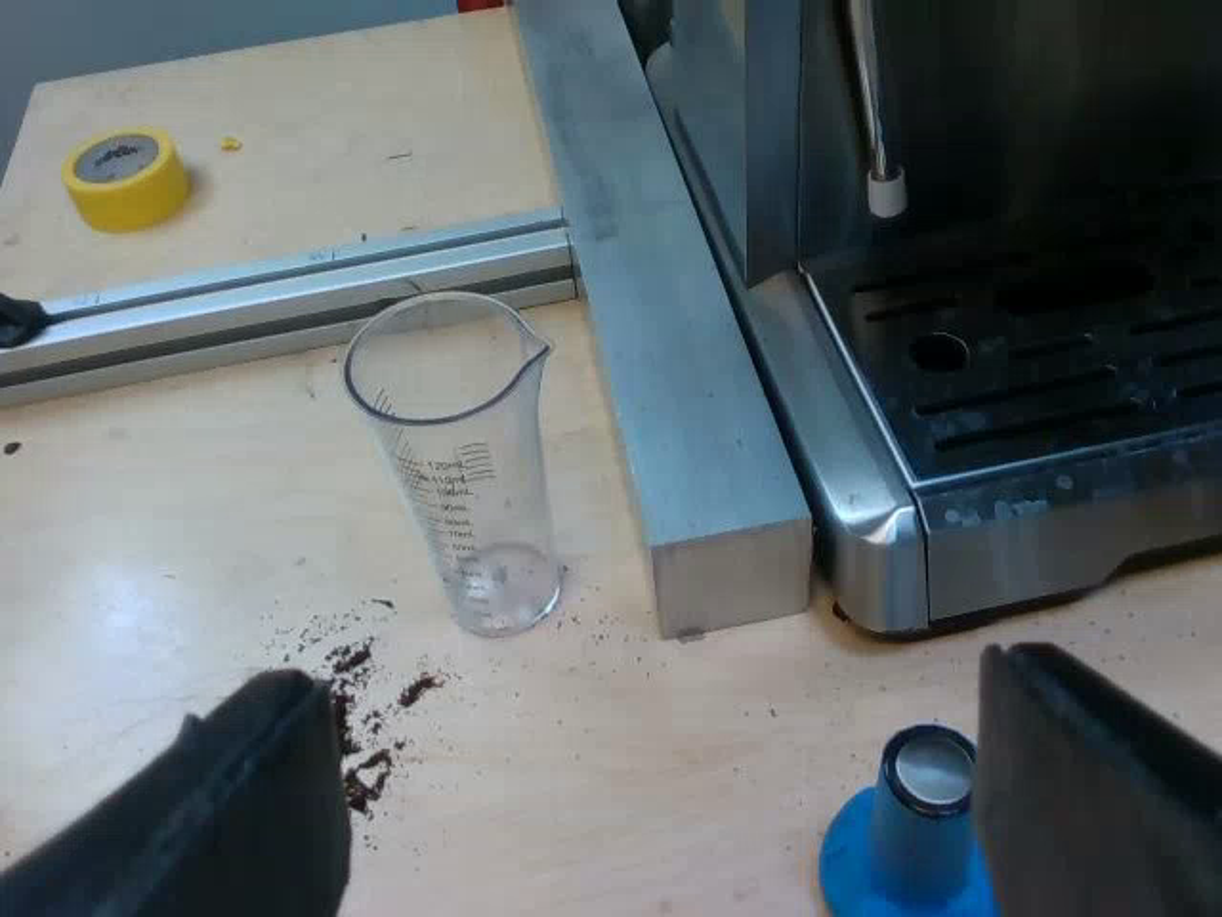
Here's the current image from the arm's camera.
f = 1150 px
foreground pick, the yellow tape roll vs the square metal bar - the square metal bar
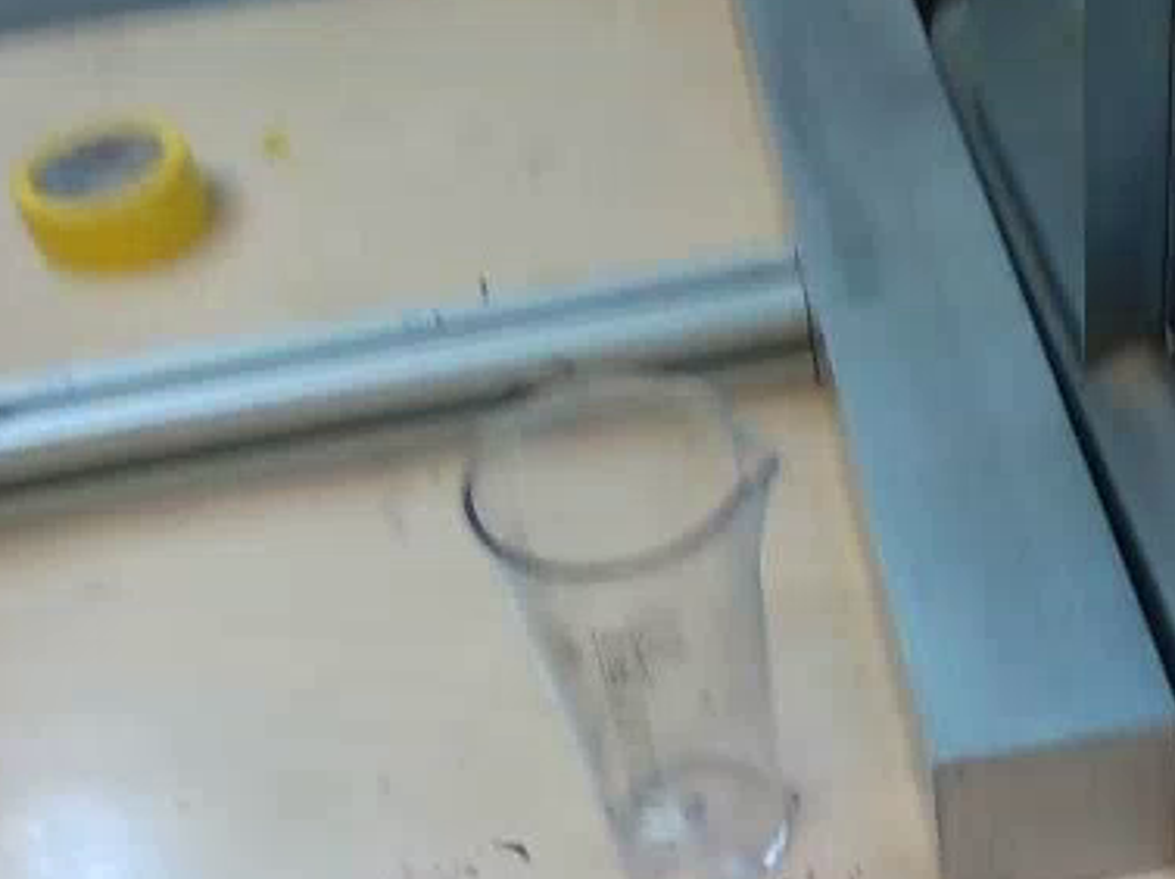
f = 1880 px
foreground pick, the yellow tape roll vs the rail - the rail
